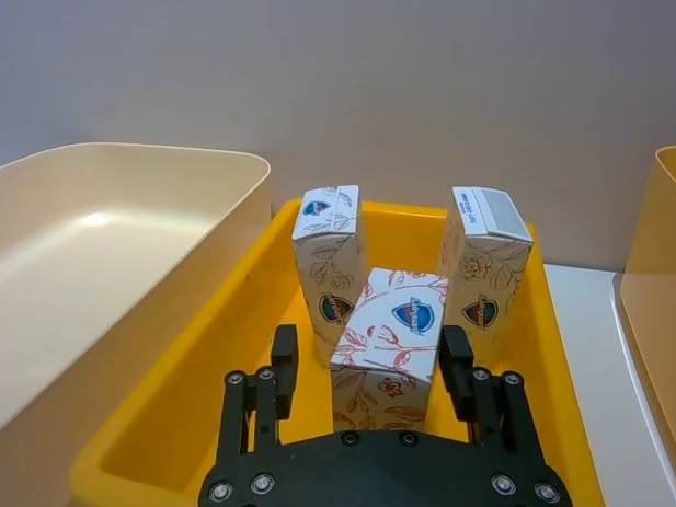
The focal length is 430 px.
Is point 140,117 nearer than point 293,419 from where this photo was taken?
No

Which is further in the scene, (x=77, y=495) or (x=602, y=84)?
(x=602, y=84)

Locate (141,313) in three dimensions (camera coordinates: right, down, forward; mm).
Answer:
(-100, 31, 221)

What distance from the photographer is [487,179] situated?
0.360 metres

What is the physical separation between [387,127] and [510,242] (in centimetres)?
18.1

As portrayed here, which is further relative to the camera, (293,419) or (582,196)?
(582,196)

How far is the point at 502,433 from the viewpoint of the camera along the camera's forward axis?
135 mm

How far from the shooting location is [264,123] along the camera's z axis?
389mm

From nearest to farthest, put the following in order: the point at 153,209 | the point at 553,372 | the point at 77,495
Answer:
the point at 77,495 < the point at 553,372 < the point at 153,209

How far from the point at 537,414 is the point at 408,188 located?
0.782ft

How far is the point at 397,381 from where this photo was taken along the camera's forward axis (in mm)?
148

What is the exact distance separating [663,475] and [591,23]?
10.95 inches

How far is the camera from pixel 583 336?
305 millimetres

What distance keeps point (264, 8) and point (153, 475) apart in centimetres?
32.7

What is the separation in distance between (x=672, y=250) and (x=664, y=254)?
11 millimetres

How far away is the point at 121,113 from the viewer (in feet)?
1.401

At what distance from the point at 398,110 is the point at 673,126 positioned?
198mm

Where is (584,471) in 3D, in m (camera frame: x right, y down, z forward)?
(0.084, 0.075, 0.144)

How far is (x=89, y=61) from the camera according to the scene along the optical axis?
0.405m

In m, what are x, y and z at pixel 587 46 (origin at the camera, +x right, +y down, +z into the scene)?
(0.172, -0.143, 0.291)

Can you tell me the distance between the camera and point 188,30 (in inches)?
14.29

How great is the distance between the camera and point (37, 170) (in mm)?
418

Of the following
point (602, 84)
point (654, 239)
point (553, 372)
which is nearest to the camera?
point (553, 372)
